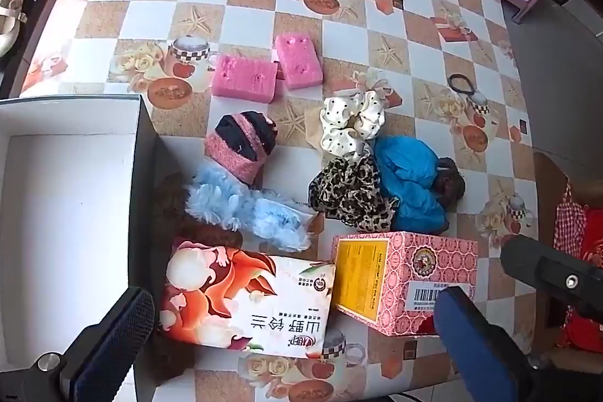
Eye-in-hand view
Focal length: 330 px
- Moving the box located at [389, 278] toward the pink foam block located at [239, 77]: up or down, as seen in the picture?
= up
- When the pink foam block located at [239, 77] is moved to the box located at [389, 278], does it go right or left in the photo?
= right
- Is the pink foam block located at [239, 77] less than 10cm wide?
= Yes.
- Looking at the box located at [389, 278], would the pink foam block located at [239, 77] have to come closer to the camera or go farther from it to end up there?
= closer
